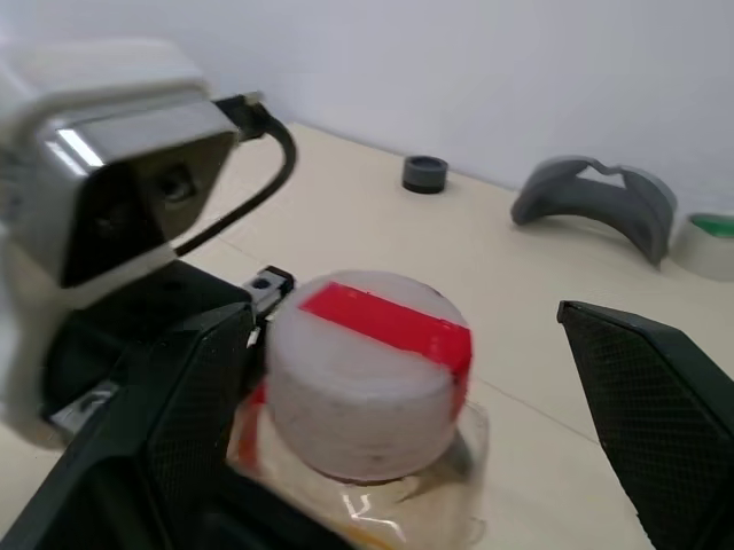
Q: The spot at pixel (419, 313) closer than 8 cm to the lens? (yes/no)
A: no
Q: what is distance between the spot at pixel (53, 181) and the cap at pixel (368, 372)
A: I'd say 6.6 cm.
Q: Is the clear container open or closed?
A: It is closed, with its lid on.
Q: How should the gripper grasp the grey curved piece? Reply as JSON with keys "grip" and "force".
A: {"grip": "pinch across one of its curved walls", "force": "gentle"}
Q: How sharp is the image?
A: Soft, with blurry near edges
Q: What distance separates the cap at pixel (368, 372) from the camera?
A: The camera is 8.6 cm from the cap at pixel (368, 372).
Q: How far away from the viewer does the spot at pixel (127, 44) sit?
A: That's 9.3 cm.
